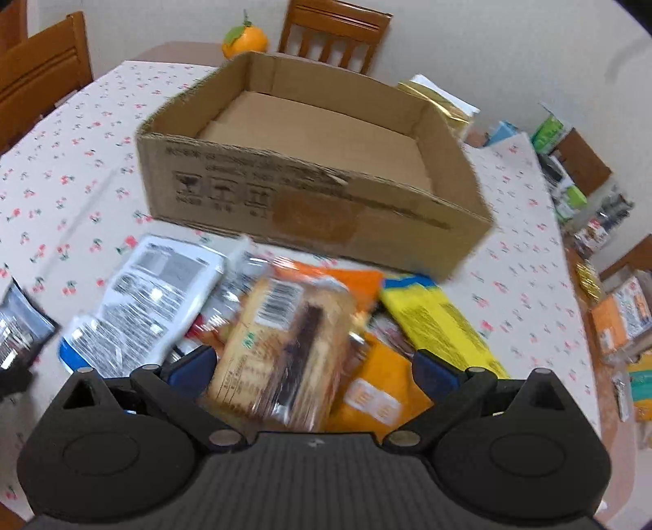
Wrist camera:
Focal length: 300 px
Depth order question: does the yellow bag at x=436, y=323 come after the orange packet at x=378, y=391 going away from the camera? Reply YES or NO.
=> YES
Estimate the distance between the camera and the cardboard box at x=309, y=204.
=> I'd estimate 7.4 inches.
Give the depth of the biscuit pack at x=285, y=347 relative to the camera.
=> The camera is 5.4 inches from the biscuit pack at x=285, y=347.
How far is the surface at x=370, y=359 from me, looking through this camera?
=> 6.4 inches, roughly.
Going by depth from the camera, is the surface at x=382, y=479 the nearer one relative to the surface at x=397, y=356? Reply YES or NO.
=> YES
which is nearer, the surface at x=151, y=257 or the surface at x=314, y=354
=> The surface at x=314, y=354 is nearer the lens.
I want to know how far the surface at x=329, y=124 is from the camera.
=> 13.1 inches, roughly.
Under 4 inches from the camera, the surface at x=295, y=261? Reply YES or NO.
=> NO
